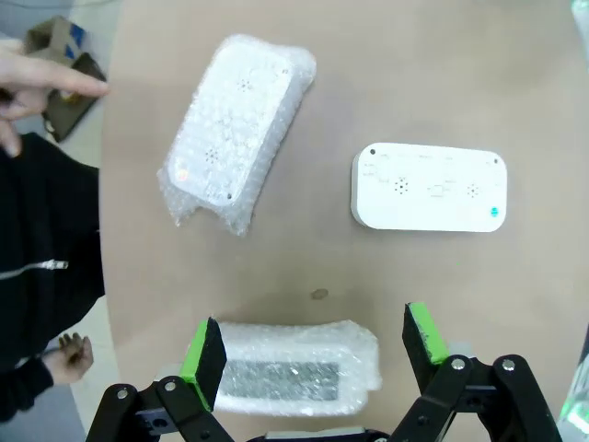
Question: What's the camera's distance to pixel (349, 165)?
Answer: 12 in

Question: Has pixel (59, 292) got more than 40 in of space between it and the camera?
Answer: no

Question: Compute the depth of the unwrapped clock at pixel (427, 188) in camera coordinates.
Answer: 10 in

